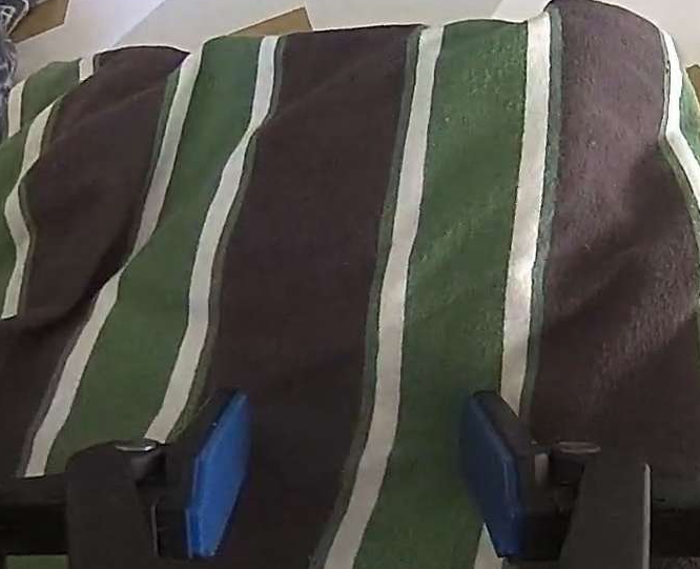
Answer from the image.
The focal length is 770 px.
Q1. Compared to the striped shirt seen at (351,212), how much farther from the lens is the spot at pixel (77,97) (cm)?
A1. 4.3 cm

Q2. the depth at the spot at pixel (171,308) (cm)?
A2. 19.6 cm

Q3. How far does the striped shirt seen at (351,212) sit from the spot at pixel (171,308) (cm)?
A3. 5.2 cm

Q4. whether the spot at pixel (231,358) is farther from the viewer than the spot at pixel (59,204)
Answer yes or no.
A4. no

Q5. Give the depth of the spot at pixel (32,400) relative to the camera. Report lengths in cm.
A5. 18.7 cm

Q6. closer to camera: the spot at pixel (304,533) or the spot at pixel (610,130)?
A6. the spot at pixel (304,533)

